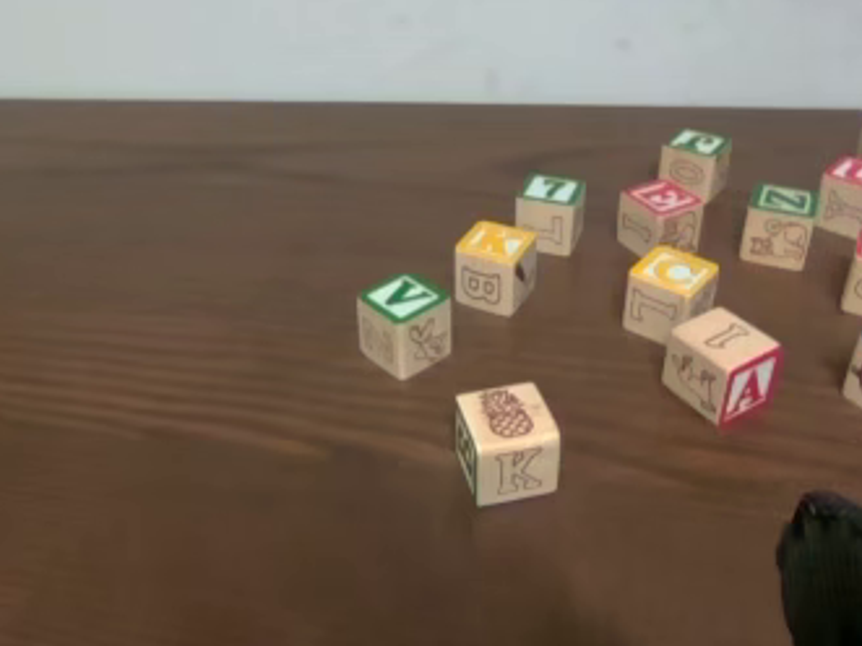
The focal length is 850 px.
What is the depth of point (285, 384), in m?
0.368
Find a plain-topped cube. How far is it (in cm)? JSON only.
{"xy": [503, 423], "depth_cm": 29.7}
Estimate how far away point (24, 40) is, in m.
0.672
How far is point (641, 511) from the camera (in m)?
0.299
